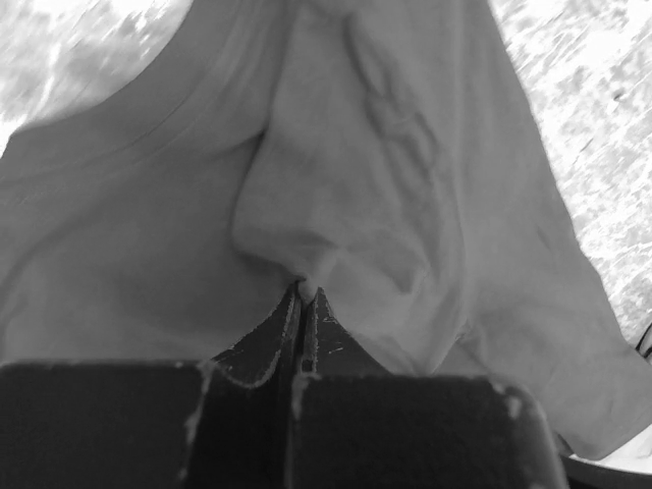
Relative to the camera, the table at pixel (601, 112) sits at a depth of 27 cm.
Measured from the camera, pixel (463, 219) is 24 cm away.
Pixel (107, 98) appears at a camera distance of 14 cm.
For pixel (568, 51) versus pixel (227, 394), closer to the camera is pixel (227, 394).
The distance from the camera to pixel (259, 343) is 9 cm.
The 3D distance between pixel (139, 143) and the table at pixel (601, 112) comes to 29 cm.
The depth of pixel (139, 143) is 15 cm.
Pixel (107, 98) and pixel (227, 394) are 14 cm apart.
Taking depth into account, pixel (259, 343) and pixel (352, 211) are 12 cm apart.
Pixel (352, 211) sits 20 cm from the camera.
